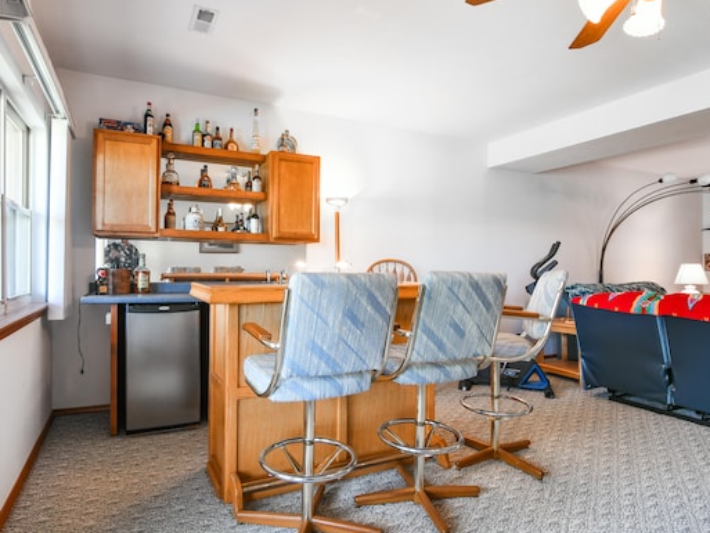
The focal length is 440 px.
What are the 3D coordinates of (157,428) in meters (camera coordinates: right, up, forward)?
(-1.33, -1.09, 2.91)

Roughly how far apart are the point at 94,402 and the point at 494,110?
429cm

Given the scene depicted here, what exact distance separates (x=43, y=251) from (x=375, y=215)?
9.65 ft

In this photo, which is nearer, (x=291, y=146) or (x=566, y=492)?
(x=566, y=492)

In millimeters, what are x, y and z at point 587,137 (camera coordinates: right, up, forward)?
(2163, 1202, 4281)

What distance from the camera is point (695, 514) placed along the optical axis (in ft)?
6.82

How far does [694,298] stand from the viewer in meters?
3.04

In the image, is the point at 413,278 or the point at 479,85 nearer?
the point at 479,85

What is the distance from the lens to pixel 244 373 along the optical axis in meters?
1.98

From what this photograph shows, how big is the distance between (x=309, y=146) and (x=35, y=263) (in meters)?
2.49

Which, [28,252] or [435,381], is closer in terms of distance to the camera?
[435,381]

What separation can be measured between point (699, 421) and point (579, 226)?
335 cm

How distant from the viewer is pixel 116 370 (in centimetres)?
287

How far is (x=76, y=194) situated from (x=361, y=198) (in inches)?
100

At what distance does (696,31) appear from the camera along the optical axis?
290 cm

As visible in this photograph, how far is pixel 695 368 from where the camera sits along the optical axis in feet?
10.3

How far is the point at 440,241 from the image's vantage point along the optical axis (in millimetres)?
5068

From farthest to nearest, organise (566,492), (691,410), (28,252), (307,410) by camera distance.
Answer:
(691,410)
(28,252)
(566,492)
(307,410)

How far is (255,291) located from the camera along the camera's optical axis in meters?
1.88

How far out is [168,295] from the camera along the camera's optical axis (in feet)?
9.84

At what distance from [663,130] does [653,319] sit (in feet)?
6.05

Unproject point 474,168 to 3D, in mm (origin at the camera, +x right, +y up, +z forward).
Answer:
(1381, 1148, 5284)

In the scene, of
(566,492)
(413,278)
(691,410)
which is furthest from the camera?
(413,278)
